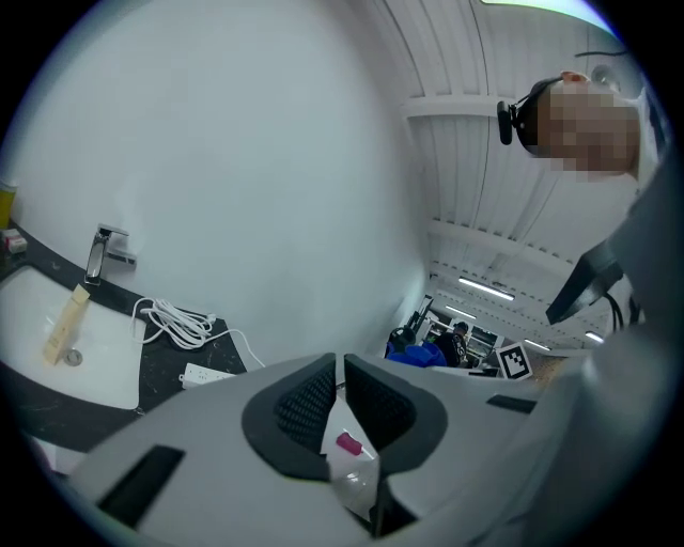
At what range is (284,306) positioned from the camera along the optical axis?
113.0 cm

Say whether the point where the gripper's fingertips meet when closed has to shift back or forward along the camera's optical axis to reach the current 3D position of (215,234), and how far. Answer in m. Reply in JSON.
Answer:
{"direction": "forward", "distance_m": 0.542}

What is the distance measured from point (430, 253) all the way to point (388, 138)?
364.8 centimetres

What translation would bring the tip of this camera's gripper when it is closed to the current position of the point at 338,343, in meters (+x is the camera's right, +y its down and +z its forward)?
(-0.071, 0.819, 1.826)

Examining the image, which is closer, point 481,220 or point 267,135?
point 267,135

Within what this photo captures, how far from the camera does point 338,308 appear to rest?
1674 mm

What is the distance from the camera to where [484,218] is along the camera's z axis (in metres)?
2.356

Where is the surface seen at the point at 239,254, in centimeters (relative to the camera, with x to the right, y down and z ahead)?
(-55.6, -10.6, 77.9)

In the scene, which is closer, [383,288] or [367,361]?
[367,361]

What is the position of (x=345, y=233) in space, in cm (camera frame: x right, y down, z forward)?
(2.2, -35.8, 137.7)

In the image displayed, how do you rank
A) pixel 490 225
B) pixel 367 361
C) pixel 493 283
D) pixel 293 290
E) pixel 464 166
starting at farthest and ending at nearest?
pixel 493 283 → pixel 490 225 → pixel 464 166 → pixel 293 290 → pixel 367 361

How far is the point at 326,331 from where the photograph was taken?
5.409 feet

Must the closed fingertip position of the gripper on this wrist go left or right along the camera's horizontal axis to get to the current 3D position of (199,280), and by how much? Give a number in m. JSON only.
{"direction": "left", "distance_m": 0.727}

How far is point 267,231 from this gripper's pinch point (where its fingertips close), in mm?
919

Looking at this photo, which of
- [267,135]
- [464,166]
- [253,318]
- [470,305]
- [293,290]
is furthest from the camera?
[470,305]

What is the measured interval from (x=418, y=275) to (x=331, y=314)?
3070mm

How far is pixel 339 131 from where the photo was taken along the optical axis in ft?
3.084

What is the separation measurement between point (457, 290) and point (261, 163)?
20.848 ft

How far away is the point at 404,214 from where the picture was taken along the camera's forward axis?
85.83 inches

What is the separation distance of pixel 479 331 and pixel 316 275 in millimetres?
6371

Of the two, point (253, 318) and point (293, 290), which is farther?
point (293, 290)

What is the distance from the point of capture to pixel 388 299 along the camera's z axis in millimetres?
2748

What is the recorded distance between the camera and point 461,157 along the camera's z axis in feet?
5.473

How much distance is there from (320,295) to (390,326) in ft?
8.675

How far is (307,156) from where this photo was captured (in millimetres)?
855

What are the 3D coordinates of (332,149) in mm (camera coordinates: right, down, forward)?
(-73, -887, 967)

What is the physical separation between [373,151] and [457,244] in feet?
11.020
